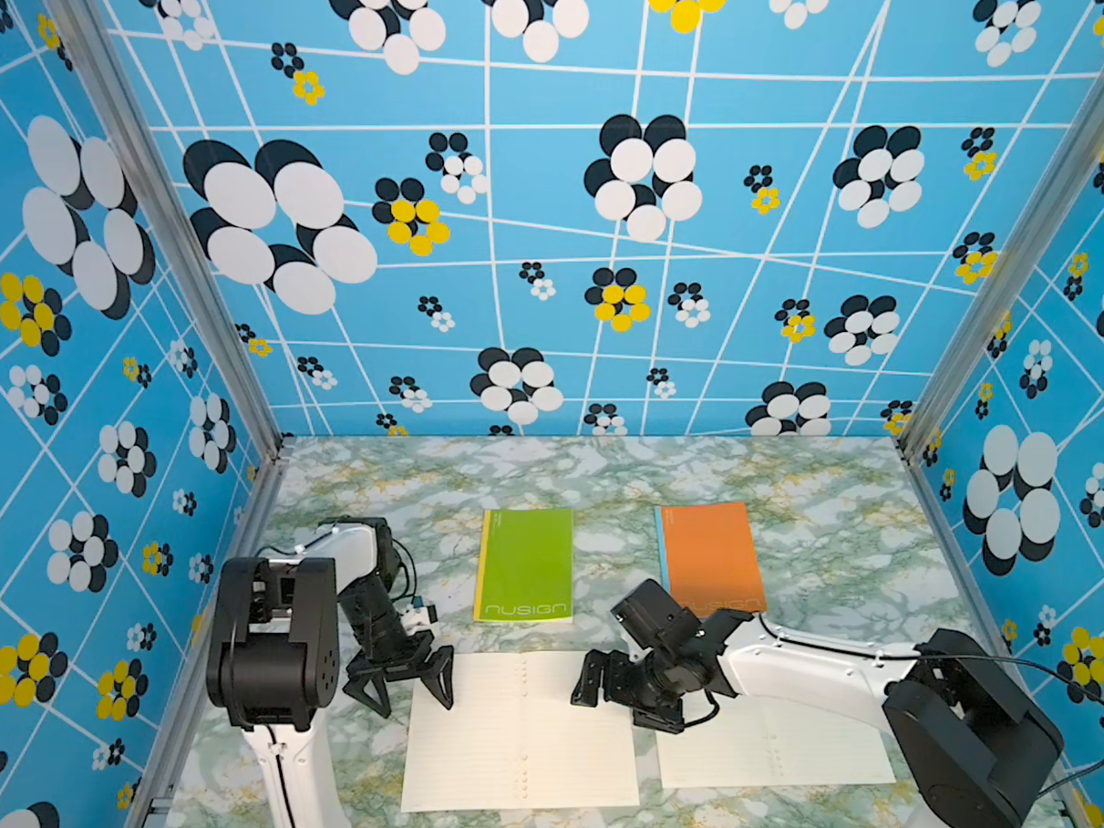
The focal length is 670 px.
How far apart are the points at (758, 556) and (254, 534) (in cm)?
83.3
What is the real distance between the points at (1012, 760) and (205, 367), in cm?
112.9
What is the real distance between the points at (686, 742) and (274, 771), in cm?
51.9
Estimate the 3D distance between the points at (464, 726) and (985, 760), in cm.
60.4
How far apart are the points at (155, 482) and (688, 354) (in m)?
0.837
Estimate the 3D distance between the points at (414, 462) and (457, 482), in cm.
9.9
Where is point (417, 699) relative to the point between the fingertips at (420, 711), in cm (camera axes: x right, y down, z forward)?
-0.9, -0.9, 2.2
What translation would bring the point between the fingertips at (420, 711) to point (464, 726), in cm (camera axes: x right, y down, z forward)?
5.9, 1.8, -0.5
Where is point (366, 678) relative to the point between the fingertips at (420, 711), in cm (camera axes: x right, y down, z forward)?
-7.0, -4.6, -0.8
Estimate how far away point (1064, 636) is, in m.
0.897
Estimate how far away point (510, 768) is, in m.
0.858
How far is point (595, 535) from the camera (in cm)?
109.9
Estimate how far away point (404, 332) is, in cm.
109.6
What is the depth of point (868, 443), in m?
1.224
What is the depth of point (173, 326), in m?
0.972
